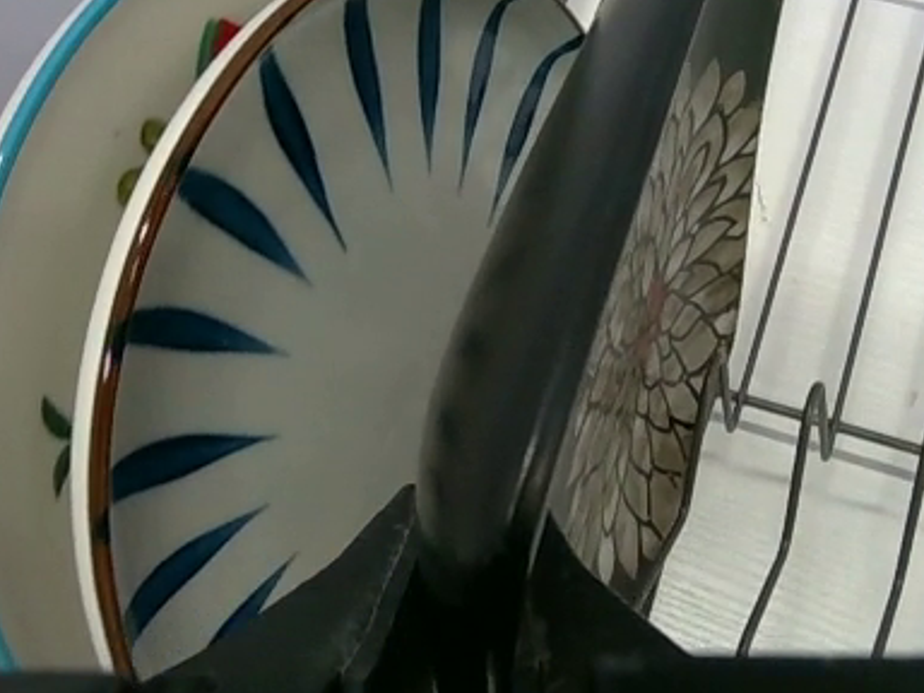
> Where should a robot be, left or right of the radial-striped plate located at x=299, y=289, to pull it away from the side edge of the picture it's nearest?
right
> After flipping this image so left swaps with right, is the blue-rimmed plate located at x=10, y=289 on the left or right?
right
